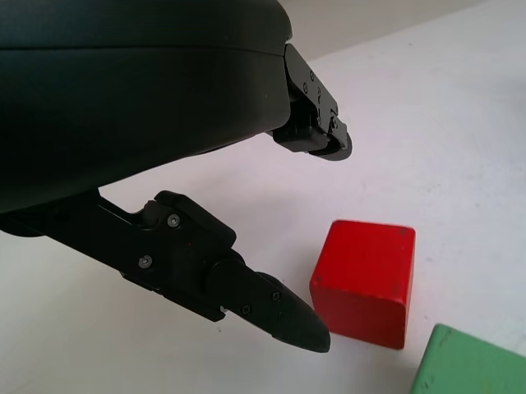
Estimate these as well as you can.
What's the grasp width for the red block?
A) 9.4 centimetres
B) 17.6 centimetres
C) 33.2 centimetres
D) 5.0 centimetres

D

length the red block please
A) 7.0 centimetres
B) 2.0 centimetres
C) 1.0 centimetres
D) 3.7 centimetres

A

